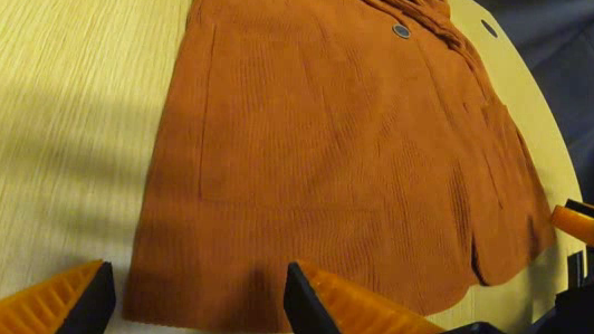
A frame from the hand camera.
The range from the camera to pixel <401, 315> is 0.11 m.
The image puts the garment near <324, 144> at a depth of 0.22 m.
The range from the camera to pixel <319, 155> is 0.22 m.
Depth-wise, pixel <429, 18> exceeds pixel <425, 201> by 0.15 m.
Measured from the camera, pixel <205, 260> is 0.16 m away.
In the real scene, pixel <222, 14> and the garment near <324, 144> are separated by 0.13 m, point to point.
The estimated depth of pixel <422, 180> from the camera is 0.25 m.
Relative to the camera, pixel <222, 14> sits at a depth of 0.23 m.
